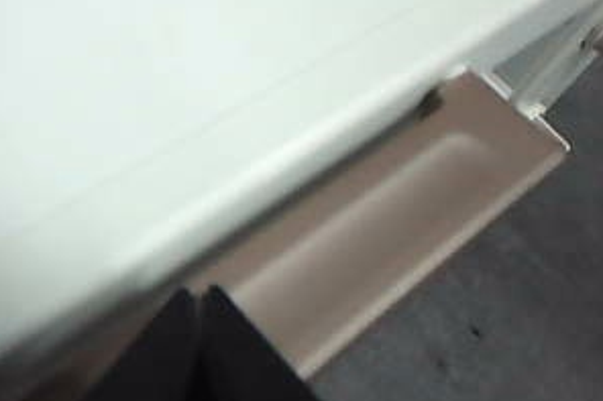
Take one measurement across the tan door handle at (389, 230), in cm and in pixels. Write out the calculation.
Actual size ≈ 2.3 cm
Edges: (347, 174), (424, 277)
Apparent size = √((424 - 347)² + (277 - 174)²) = 129 px
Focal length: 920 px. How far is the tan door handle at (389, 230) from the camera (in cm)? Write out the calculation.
Depth = focal length · actual size / apparent size = 920 · 2.3 / 129 = 16.4 cm
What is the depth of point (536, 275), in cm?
40.8
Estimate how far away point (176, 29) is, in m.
0.163
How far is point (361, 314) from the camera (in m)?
0.155
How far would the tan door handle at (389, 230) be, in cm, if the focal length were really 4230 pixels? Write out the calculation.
Depth = focal length · actual size / apparent size = 4230 · 2.3 / 129 = 75.4 cm
